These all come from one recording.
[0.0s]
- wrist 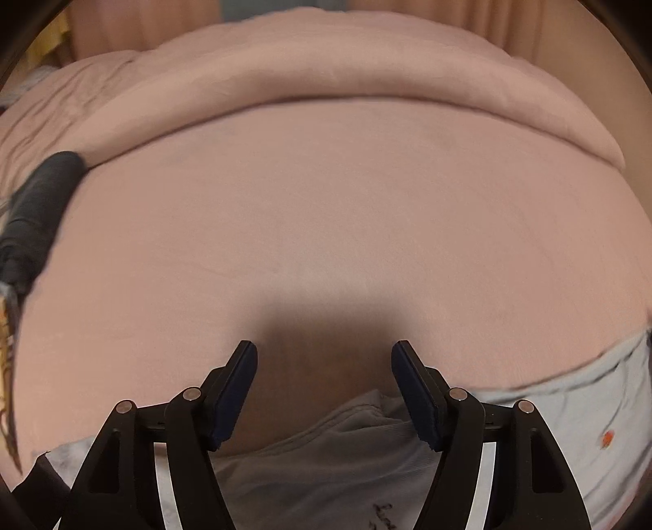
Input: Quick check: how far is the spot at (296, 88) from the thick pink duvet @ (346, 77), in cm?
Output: ~6 cm
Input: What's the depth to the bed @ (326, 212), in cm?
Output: ~16 cm
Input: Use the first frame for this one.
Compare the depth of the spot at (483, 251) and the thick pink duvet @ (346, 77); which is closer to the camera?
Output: The spot at (483, 251)
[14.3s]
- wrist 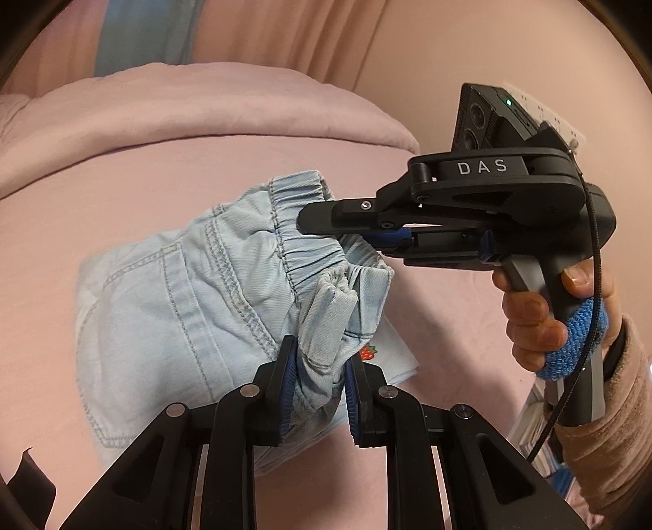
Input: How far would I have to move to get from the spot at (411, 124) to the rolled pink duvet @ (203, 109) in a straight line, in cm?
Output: ~103 cm
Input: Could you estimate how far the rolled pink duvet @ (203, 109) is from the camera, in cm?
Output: ~36 cm
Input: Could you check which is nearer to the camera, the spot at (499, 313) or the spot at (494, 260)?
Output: The spot at (494, 260)
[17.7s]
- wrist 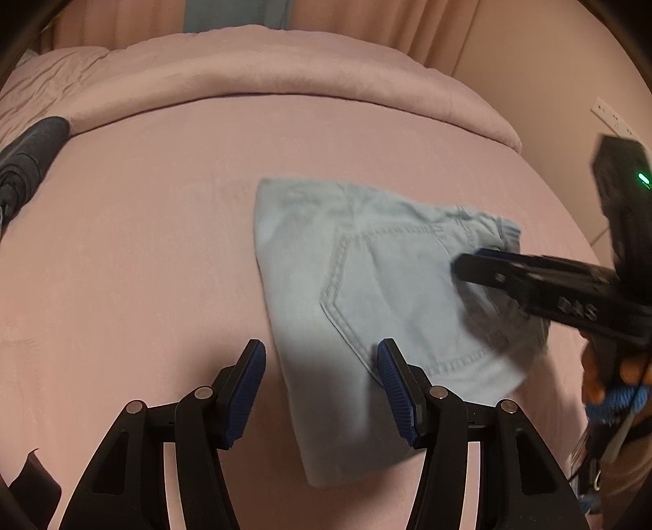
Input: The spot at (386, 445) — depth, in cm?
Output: ~11 cm
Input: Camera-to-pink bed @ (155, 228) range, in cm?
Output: ~16 cm
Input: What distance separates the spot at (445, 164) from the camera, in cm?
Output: ~29 cm
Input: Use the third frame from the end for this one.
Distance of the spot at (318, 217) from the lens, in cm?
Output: ~15 cm
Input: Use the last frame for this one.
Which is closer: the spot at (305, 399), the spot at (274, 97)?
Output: The spot at (305, 399)
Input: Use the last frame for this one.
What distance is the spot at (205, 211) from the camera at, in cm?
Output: ~17 cm
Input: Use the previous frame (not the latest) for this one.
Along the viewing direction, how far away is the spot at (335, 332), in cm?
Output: ~10 cm
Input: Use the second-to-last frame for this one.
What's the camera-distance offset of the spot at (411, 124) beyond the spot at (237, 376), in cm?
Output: ~89 cm
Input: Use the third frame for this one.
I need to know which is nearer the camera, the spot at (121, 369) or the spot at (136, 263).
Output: The spot at (121, 369)
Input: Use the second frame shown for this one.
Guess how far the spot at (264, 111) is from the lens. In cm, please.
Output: ~42 cm
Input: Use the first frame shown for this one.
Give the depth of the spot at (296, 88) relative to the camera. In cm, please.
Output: ~22 cm
